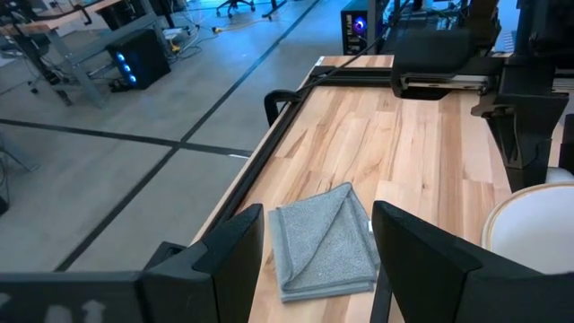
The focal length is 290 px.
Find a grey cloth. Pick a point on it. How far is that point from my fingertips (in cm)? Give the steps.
Where the fingertips would meet: pixel (317, 215), depth ≈ 11.0 cm
Grey cloth: pixel (326, 255), depth ≈ 41.5 cm
Ahead = object depth - fingertip depth = 41.5 - 11.0 = 30.5 cm
Right of the fingertips ≈ 4.1 cm
Down from the fingertips ≈ 11.1 cm
Distance = √(ahead² + right² + down²) = √(30.5² + 4.1² + 11.1²) = 32.7 cm
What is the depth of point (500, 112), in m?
0.175
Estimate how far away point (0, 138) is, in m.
2.227
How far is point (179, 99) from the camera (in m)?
2.809
